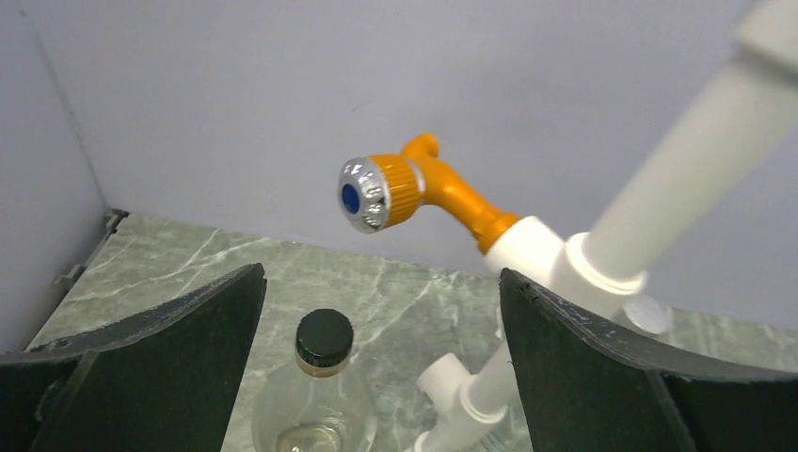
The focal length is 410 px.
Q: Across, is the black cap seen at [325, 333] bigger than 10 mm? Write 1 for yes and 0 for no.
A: 1
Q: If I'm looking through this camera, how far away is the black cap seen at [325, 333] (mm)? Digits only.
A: 201
